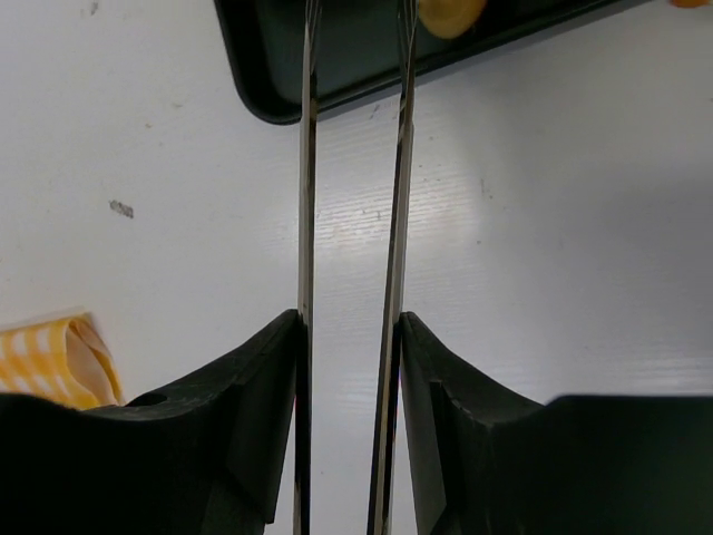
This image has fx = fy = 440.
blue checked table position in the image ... Not in frame
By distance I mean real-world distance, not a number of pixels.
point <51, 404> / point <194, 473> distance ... 2.8 centimetres
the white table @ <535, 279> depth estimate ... 25.9 centimetres
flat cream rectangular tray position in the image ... No flat cream rectangular tray in this image
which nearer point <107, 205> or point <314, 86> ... Point <314, 86>
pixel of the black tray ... <257, 68>
